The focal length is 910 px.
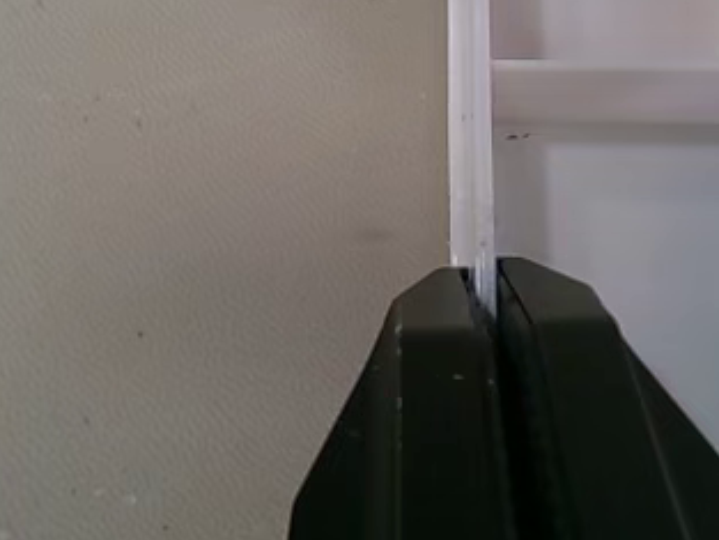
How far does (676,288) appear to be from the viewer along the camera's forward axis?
4.38 inches

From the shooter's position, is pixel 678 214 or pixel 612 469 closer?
pixel 612 469

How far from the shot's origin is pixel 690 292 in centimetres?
11.1

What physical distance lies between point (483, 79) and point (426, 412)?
4.8 cm

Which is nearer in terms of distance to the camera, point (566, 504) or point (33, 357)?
point (566, 504)

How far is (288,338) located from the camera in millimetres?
113

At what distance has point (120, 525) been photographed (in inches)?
4.31

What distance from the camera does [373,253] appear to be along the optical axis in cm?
11.5

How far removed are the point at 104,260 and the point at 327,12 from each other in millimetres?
44

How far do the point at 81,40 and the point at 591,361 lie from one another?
0.087m

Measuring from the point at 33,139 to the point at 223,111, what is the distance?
2.6cm

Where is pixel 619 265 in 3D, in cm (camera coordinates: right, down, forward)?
(3.3, -0.1, 11.3)

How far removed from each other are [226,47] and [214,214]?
0.94 inches

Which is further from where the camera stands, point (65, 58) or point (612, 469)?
point (65, 58)

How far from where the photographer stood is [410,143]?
0.118 meters

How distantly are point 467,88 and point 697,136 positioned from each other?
3.5 cm

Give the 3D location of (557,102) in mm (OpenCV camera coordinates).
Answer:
(26, -22, 116)

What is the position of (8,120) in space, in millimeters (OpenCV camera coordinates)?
(-47, -20, 122)

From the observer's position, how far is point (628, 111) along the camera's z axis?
0.381 ft

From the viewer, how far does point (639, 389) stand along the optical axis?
70mm

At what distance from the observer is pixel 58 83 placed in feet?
0.404
